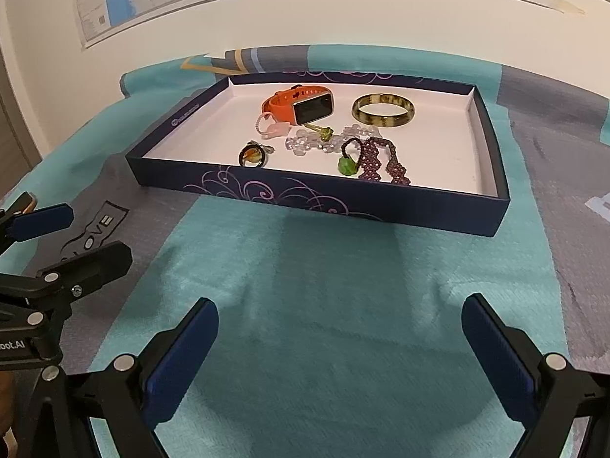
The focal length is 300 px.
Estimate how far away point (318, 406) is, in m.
0.111
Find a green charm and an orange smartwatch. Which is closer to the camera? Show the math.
Green charm: pixel (348, 167), depth ≈ 21.6 cm
Orange smartwatch: pixel (299, 105), depth ≈ 26.5 cm
Depths: 21.6 < 26.5
Answer: green charm
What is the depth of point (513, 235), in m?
0.171
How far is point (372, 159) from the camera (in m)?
0.227
